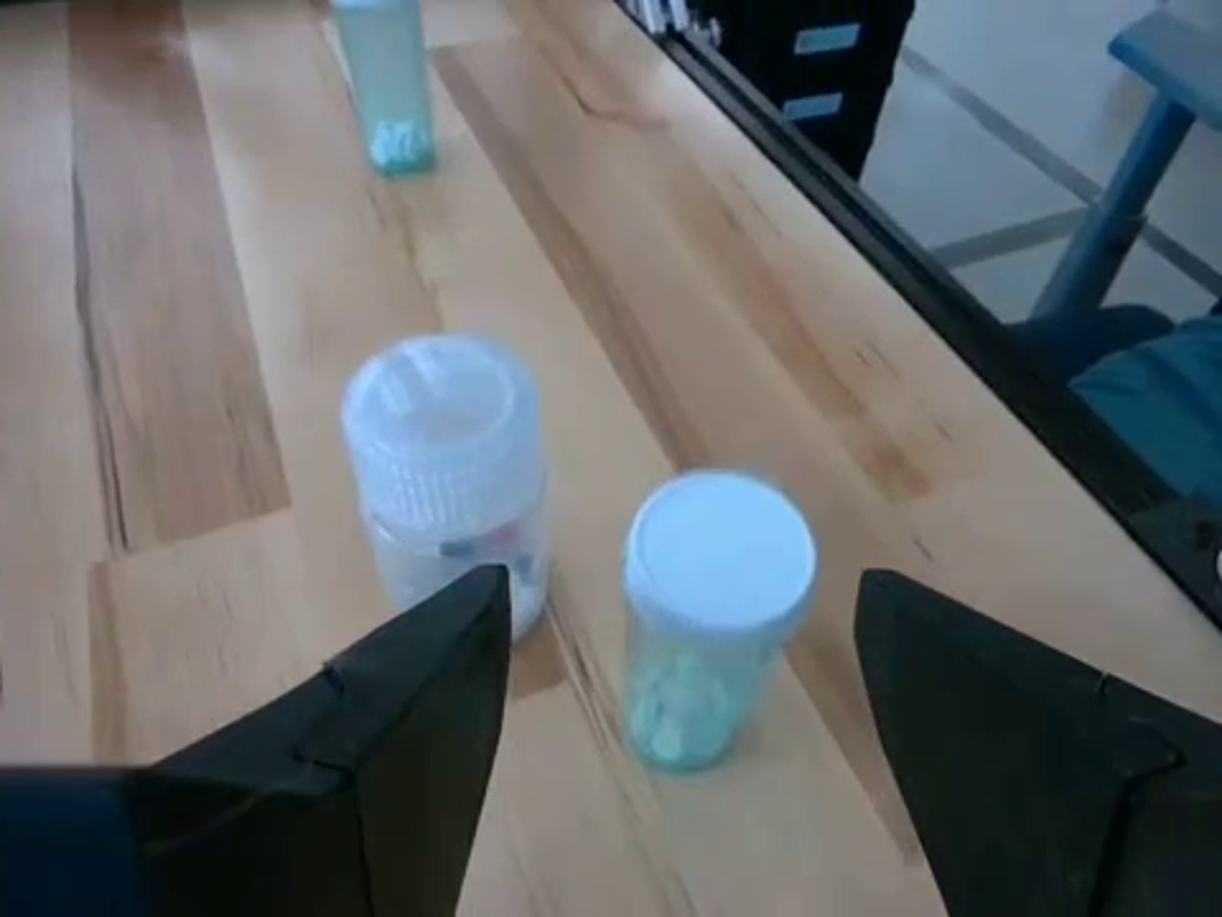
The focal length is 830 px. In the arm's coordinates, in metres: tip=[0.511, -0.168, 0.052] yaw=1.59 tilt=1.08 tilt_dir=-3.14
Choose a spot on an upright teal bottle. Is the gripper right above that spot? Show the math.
Upright teal bottle: pixel (714, 612)
Spot straight below the gripper: (691, 657)
Error right in the picture ≈ 0.002 m
Error up in the picture ≈ 0.003 m
Picture right, in the arm's axes = (cos(yaw), sin(yaw)) = (cos(1.59), sin(1.59)) = (-0.019, 1.000)
Picture up, in the arm's axes = (-sin(yaw), cos(yaw)) = (-1.000, -0.019)
Move = error right × picture right + error up × picture up = 0.002 × (-0.019, 1.000) + 0.003 × (-1.000, -0.019) = (-0.003, 0.002) m
New position = tip + move = (0.511, -0.168) + (-0.003, 0.002) = (0.508, -0.166) m
Distance to move = √((-0.003)² + 0.002²) = 0.004 m
Lined up (within 0.02 m)? 0.004 < 0.02, so yes
